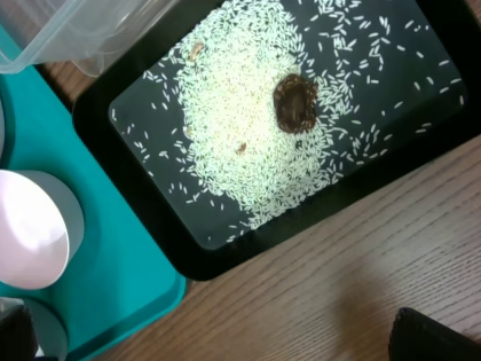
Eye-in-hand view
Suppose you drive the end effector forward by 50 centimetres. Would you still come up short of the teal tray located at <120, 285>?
nope
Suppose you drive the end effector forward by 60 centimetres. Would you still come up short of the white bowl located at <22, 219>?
nope
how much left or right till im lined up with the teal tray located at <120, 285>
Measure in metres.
0.097 metres left
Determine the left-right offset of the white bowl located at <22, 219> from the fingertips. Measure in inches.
7.8 inches left
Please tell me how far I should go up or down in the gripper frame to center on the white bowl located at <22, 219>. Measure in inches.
4.6 inches down
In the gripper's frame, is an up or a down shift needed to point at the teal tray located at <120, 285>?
down
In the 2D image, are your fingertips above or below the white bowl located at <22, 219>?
below
